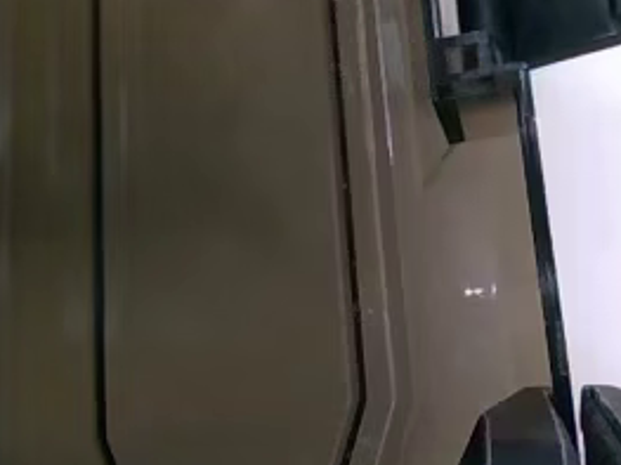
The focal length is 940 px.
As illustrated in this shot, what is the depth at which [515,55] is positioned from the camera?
0.120 meters

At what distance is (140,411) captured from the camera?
132 mm

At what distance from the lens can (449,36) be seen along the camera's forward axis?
120 millimetres

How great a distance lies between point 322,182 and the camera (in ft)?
0.455

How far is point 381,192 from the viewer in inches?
5.37

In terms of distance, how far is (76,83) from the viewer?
15.6 centimetres

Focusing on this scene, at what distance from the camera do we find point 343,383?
125 mm

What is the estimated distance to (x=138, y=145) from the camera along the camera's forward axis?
14.9 centimetres

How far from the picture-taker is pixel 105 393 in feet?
0.444
